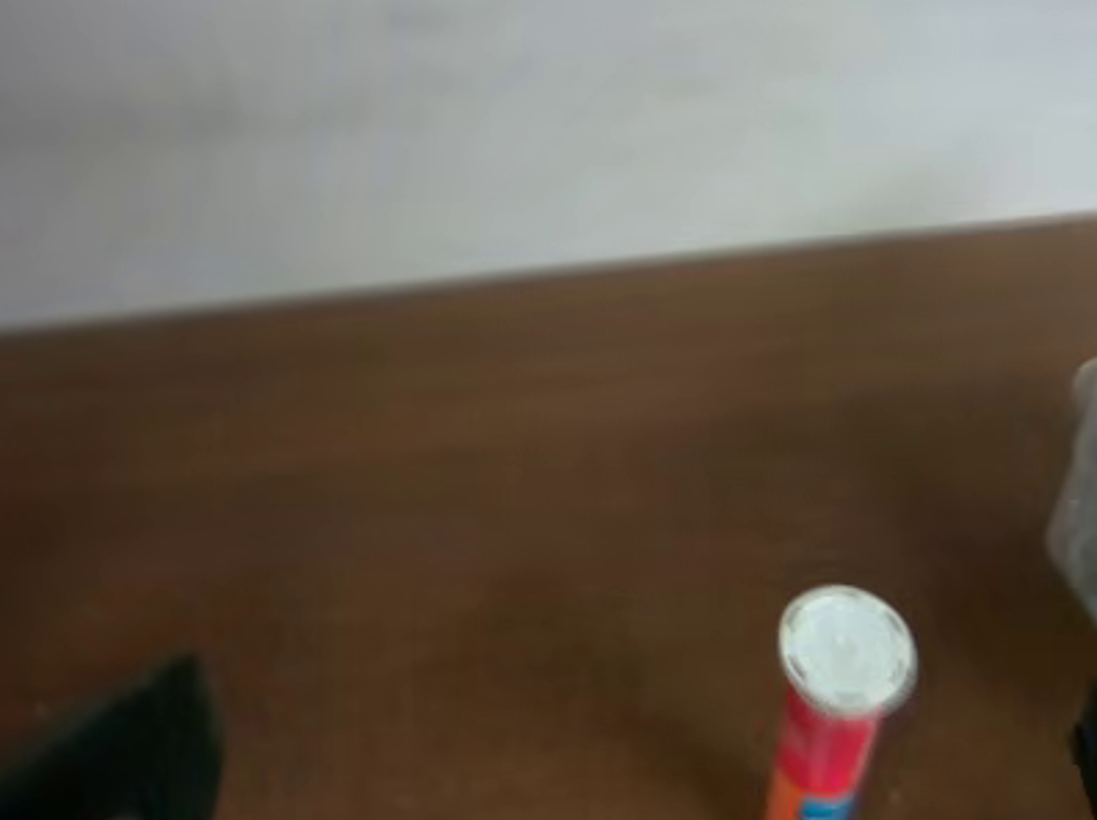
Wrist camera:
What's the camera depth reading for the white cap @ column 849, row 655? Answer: 9.1in from the camera.
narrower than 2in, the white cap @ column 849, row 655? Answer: yes
